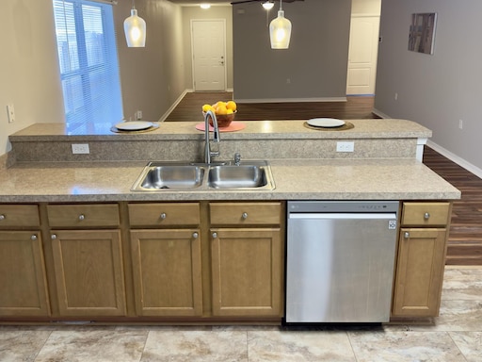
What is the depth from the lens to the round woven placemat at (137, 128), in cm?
275.8
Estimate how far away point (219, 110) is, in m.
2.77
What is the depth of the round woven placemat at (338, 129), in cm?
277.9
